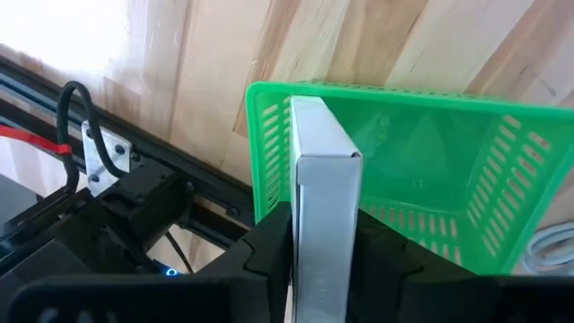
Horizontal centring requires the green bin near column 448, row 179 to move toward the left.
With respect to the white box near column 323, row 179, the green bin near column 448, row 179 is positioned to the right in the frame.
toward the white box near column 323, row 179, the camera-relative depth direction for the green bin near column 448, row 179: closer
